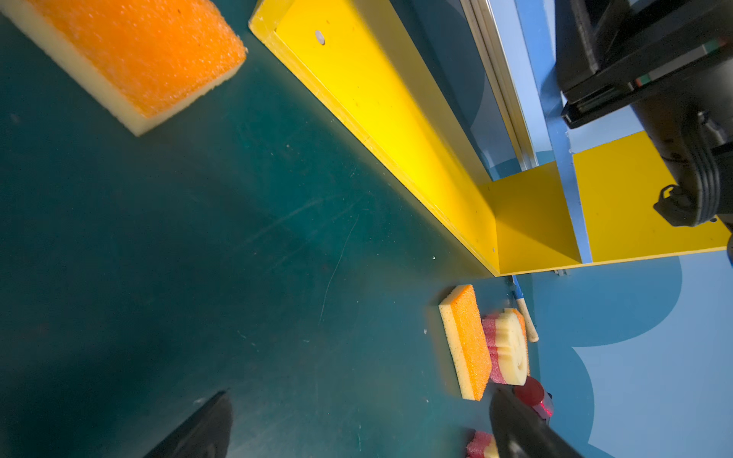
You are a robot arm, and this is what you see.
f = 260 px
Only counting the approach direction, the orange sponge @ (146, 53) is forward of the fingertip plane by 2.6 inches.
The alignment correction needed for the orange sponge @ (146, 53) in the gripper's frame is 3.3 inches left and 4.3 inches up.
